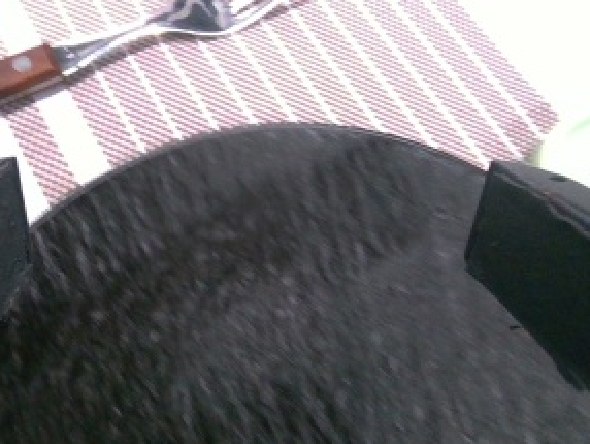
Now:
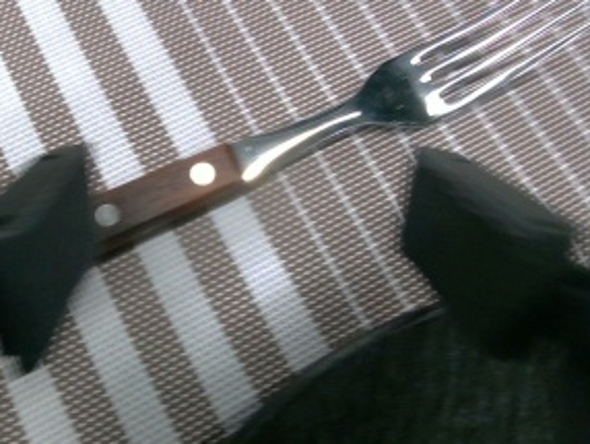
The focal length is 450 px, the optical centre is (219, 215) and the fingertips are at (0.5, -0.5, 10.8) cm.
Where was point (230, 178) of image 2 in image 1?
[44, 66]
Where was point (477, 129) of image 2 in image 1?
[265, 38]
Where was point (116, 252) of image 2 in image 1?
out of view
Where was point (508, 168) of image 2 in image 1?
[289, 67]
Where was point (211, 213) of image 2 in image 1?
[38, 103]
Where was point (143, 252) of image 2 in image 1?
out of view
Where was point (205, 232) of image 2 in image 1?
[31, 117]
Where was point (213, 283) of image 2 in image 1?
[34, 155]
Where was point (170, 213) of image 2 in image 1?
out of view
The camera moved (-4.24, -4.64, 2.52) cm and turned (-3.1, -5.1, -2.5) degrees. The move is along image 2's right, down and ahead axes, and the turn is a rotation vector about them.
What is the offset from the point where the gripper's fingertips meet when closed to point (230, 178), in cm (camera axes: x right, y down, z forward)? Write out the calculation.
Match in image 1: (44, 66)
Lens distortion: small
Corrected for the turn = (44, 66) rotated by (3.1, 5.1, 2.5) degrees = (93, 37)
Shift in y = 37 - 178 = -141 px
Pixels from centre = 37 - 215 = -178 px
Depth = (focal length * move down - pixels from centre * move ahead) / shift = (450 * (-4.64) - (-178) * 2.52) / (-141) = (-2088 - (-448.56)) / (-141) = -1639.44 / (-141) = 11.6 cm
Right of the camera = (x - centre x) * depth / focal length = (230 - 219) * 11.6 / 450 = 0.3 cm
Down from the camera = (y - centre y) * depth / focal length = (178 - 215) * 11.6 / 450 = -1.0 cm
From the fingertips = (right, down, depth) - fingertips = (0.3, -1.0, 11.6) - (0.5, -0.5, 10.8) = (-0.2, -0.5, 0.8) cm
Would the fingertips close on that exact spot? maybe
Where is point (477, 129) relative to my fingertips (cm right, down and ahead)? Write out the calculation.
Match in image 1: (265, 38)
Lens distortion: small
Corrected for the turn = (265, 38) rotated by (3.1, 5.1, 2.5) degrees = (316, 10)
Shift in x = 316 - 477 = -161 px
Pixels from centre = 316 - 219 = 97 px
Depth = (focal length * move right - pixels from centre * move ahead) / shift = (450 * (-4.24) - 97 * 2.52) / (-161) = (-1908 - 244.44) / (-161) = -2152.44 / (-161) = 13.4 cm
Right of the camera = (x - centre x) * depth / focal length = (477 - 219) * 13.4 / 450 = 7.7 cm
Down from the camera = (y - centre y) * depth / focal length = (129 - 215) * 13.4 / 450 = -2.6 cm
From the fingertips = (right, down, depth) - fingertips = (7.7, -2.6, 13.4) - (0.5, -0.5, 10.8) = (7.2, -2.1, 2.6) cm
Would the fingertips close on that exact spot? no
